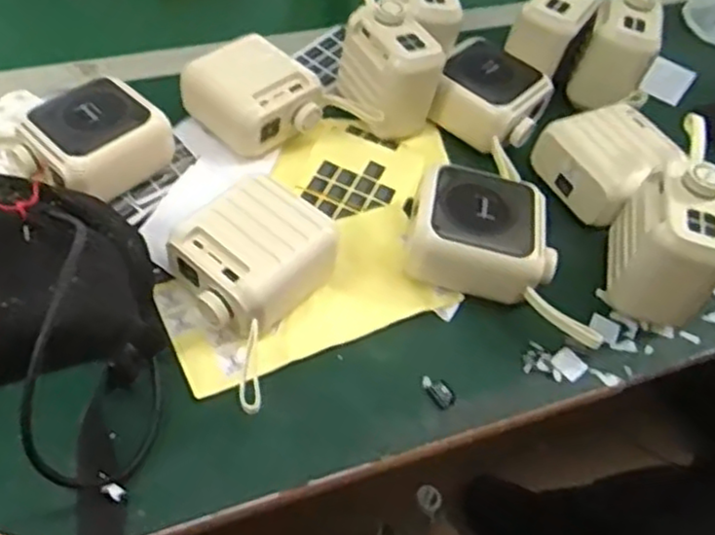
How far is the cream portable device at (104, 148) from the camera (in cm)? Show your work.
Opposite edges: (14, 151), (174, 151)
Actual size ≈ 12.4 cm
Size in the image = 174 - 14 = 160 px
Focal length ≈ 690 px
Depth = focal length × actual size / size in the image = 690 × 12.4 / 160 = 53.5 cm
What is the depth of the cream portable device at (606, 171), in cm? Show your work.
Opposite edges: (556, 196), (642, 114)
Actual size ≈ 9.9 cm
Size in the image = √((642 - 556)² + (196 - 114)²) = 119 px
Depth = focal length × actual size / size in the image = 690 × 9.9 / 119 = 57.4 cm
